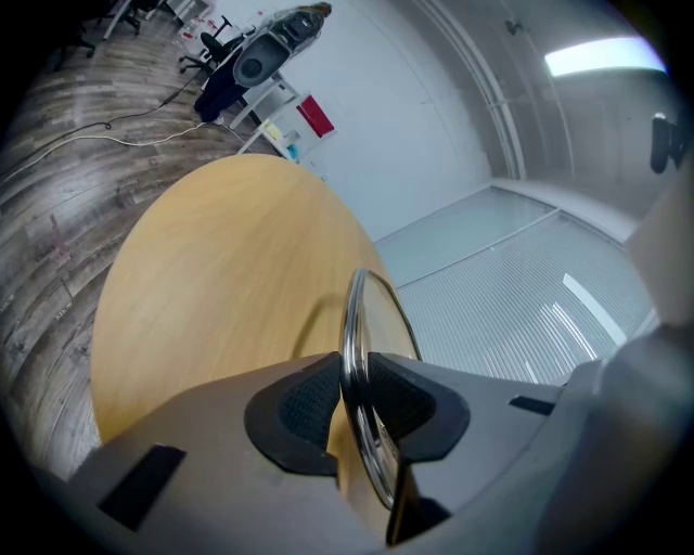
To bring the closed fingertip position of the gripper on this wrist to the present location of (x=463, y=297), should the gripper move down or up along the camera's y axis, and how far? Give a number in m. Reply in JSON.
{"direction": "down", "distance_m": 0.088}

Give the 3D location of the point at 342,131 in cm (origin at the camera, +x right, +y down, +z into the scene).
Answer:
(-9.2, -179.3, 164.7)

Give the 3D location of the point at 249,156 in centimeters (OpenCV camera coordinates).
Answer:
(-13.3, -15.9, 17.0)

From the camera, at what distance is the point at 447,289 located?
1037 mm

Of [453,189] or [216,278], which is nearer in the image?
[216,278]

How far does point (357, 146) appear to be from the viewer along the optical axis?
1.745 m

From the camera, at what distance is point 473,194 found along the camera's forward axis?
5.907ft

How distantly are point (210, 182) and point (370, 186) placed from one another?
7.306 ft

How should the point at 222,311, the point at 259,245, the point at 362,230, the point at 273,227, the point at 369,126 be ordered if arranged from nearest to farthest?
the point at 222,311
the point at 259,245
the point at 273,227
the point at 362,230
the point at 369,126

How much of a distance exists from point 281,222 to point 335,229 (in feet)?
0.627

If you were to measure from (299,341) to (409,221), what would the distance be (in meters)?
2.388

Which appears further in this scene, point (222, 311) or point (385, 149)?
point (385, 149)

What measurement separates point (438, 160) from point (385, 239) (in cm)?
129.9

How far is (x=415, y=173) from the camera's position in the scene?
1.864 meters

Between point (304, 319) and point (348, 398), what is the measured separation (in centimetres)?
9.2

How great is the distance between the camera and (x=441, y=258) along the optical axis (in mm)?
1290

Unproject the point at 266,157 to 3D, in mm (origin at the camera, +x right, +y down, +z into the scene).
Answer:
(-131, -186, 208)

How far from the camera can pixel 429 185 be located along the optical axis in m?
1.920

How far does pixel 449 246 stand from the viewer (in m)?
1.350

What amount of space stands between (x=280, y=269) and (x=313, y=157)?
230.0cm

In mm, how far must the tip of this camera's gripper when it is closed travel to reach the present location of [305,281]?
110

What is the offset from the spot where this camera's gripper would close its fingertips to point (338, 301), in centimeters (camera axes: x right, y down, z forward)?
(-2.4, -1.4, 13.3)

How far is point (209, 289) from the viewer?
88 mm

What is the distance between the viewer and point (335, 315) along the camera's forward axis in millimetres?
217

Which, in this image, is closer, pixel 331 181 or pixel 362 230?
pixel 362 230

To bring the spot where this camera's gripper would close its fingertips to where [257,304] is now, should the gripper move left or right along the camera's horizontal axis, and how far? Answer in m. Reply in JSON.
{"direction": "left", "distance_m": 0.081}

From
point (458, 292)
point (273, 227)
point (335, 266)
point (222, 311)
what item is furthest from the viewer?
point (458, 292)
